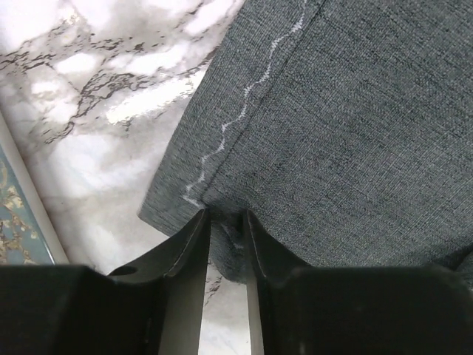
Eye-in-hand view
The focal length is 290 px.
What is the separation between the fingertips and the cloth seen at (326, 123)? 7cm from the fingertips.
